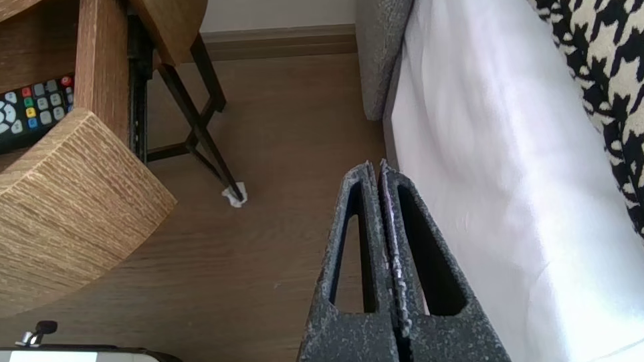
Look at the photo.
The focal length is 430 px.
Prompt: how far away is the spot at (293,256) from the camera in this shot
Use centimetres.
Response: 82.4 cm.

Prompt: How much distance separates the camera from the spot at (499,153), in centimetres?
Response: 28.0 cm.

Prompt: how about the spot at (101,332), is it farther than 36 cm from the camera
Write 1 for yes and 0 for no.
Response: 1

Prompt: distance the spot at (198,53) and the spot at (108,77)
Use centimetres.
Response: 56.8 cm.

